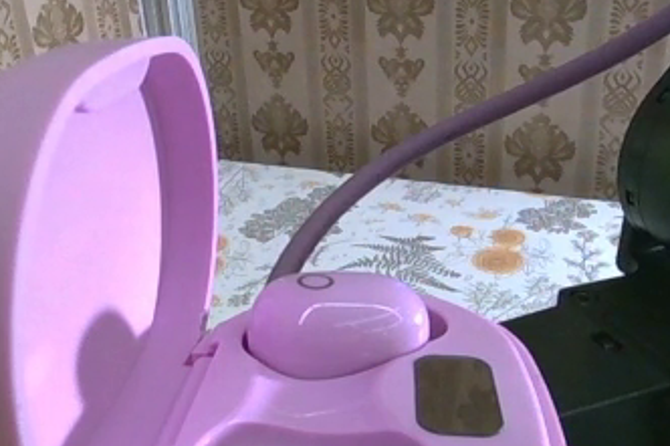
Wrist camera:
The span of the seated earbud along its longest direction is 0.8 inches.
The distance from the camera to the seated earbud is 3.4 inches.
